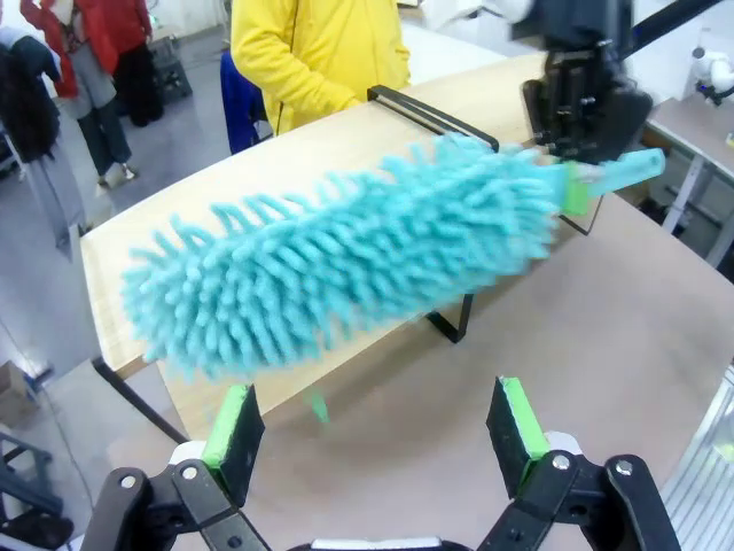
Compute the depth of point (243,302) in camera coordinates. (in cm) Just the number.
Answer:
19.4
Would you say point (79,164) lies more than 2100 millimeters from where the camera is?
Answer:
yes
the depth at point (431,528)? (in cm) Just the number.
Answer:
47.9
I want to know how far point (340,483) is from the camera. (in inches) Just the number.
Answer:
20.8
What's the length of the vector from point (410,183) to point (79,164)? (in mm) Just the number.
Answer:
3855
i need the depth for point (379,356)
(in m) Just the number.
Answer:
0.657
